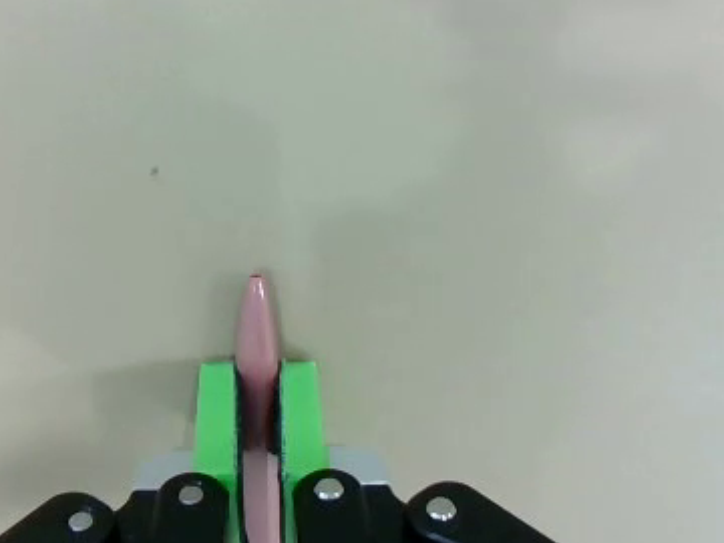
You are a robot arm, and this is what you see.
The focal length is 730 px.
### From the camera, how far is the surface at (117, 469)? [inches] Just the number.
6.7

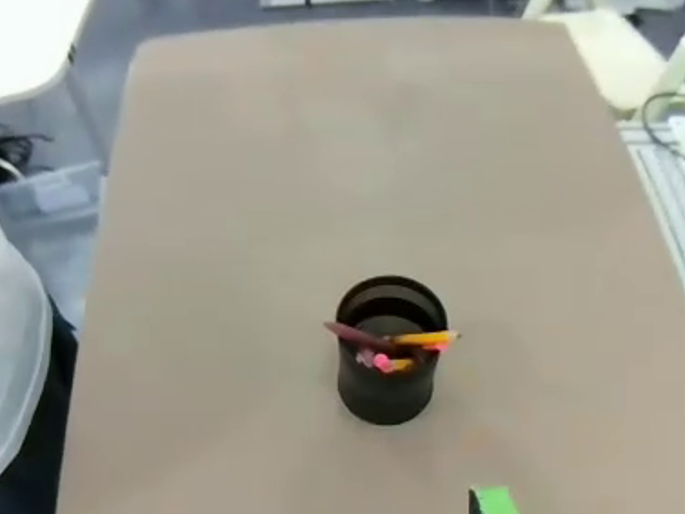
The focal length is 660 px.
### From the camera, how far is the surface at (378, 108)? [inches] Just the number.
30.2

